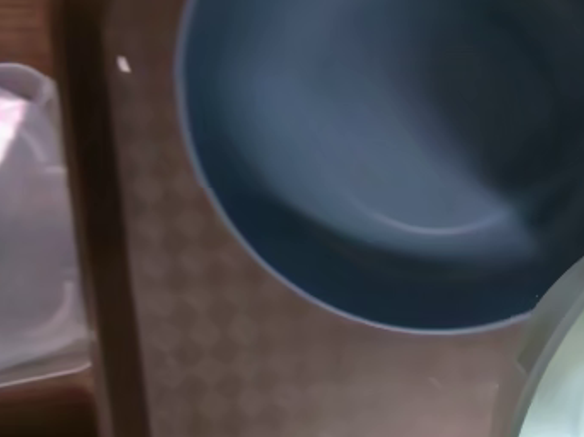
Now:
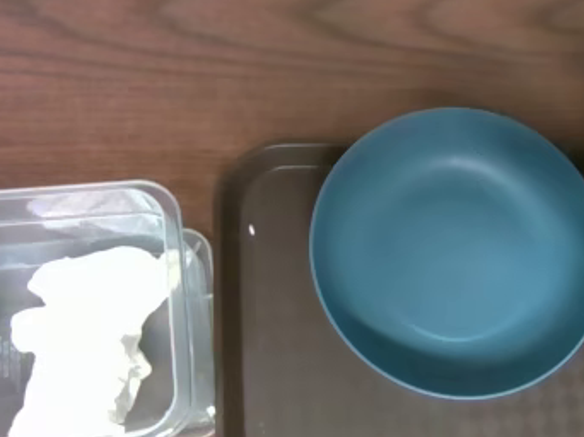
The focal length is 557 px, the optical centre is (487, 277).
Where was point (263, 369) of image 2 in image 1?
[160, 273]
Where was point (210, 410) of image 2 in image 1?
[88, 332]
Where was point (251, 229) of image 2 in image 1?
[123, 64]
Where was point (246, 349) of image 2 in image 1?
[133, 244]
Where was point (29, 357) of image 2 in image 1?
out of view
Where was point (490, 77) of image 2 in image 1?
out of view
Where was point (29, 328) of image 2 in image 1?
out of view
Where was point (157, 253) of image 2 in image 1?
out of view
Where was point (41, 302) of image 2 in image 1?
out of view
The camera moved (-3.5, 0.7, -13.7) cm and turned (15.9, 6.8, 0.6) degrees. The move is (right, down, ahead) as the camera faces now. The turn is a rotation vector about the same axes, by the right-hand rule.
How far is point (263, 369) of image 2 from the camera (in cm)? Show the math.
Match in image 1: (160, 273)
Lens distortion: small
Without the rotation = (160, 273) rotated by (-15.9, -6.8, -0.6) degrees = (48, 442)
Disparity in x = 48 − 263 = -215 px
Pixels from centre = 48 − 487 = -439 px
Depth = (focal length × move right − pixels from centre × move ahead) ÷ disparity = (557 × (-3.5) − (-439) × (-13.7)) ÷ (-215) = (-1949.5 − 6014.3) ÷ (-215) = -7963.8 ÷ (-215) = 37.0 cm
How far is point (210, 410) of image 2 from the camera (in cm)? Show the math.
Match in image 1: (88, 332)
Lens distortion: too large to triangulate
Estimated depth ≈ 34.8 cm
